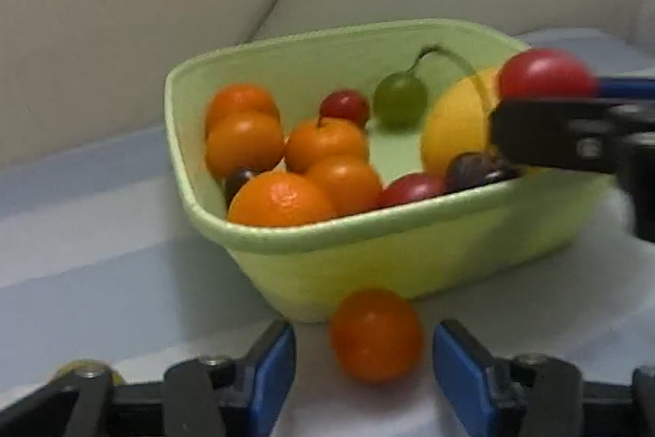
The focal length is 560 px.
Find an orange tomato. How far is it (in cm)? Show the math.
Location: (378, 340)
Opposite edges: (357, 292), (395, 379)
Span in pixels = sqrt((395 - 357)**2 + (379 - 292)**2) = 95 px
Physical span ~ 2.7 cm
Distance = focal length * physical span / span in pixels = 560 * 2.7 / 95 = 15.9 cm
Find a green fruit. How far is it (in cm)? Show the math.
Location: (398, 102)
Opposite edges: (400, 71), (400, 129)
Span in pixels = 129 - 71 = 58 px
Physical span ~ 3.0 cm
Distance = focal length * physical span / span in pixels = 560 * 3.0 / 58 = 29.0 cm
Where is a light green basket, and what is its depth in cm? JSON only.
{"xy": [419, 249], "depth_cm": 16.3}
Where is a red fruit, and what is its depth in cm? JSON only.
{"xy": [532, 71], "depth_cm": 15.3}
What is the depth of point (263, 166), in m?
0.229
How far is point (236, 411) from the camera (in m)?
0.096
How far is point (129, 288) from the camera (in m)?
0.202
